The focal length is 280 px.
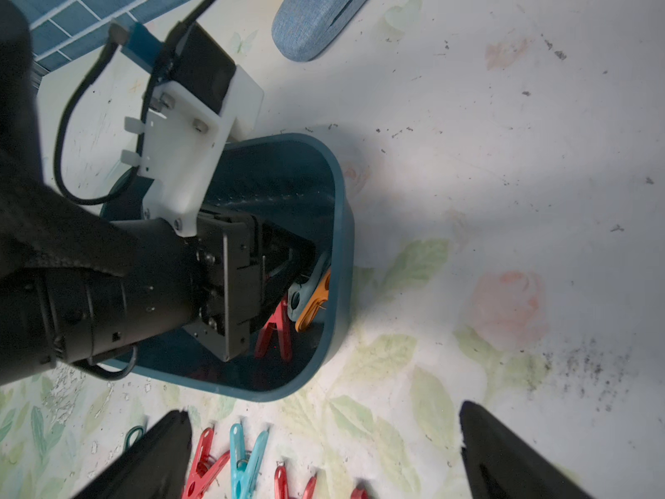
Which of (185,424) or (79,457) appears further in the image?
(79,457)

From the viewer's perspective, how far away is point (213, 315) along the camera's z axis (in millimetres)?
142

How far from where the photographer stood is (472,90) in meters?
0.23

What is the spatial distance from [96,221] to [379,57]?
0.890 ft

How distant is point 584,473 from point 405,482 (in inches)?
3.84

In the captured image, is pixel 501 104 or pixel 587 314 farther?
pixel 501 104

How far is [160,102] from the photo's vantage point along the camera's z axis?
0.13m

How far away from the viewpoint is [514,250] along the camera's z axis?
0.20 m

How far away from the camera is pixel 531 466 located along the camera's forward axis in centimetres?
6.7

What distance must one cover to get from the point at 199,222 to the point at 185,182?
0.78 inches

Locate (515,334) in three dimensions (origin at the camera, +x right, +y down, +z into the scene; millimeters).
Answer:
(115, 51, 183)

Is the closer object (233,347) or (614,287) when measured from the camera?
(233,347)

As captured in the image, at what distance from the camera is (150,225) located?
13.2 cm

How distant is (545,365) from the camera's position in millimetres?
174

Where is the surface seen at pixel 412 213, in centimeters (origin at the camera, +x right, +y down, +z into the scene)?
(6.2, -2.5, 22.4)

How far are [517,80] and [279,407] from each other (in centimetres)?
29.9

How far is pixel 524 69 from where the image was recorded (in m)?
0.22
